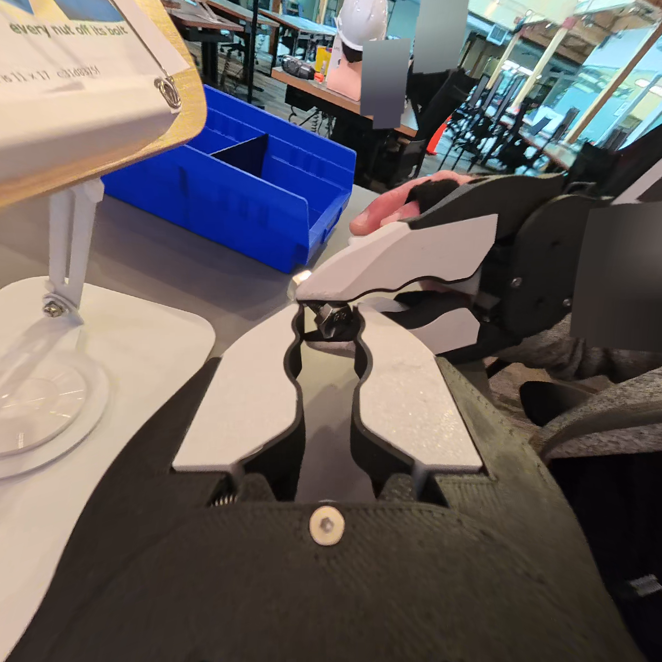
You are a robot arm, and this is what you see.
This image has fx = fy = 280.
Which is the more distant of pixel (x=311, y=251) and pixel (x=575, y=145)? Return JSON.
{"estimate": "pixel (x=575, y=145)"}
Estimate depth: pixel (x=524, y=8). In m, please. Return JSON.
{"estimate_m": 4.59}
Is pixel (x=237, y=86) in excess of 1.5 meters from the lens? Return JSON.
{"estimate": true}
